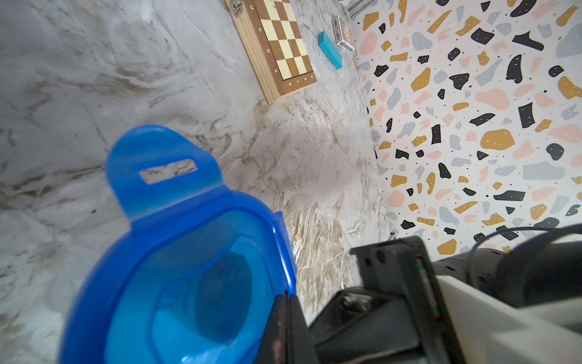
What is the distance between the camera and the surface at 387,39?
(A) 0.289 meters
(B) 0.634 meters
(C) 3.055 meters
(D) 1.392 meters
B
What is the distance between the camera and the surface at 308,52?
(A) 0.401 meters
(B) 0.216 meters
A
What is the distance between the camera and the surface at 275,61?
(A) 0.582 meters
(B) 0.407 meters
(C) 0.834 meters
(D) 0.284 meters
D
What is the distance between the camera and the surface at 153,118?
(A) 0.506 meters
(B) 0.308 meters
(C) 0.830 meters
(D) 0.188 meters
D
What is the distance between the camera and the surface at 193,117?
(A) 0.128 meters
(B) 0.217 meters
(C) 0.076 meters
B
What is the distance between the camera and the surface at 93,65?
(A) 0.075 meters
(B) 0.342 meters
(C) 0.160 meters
C
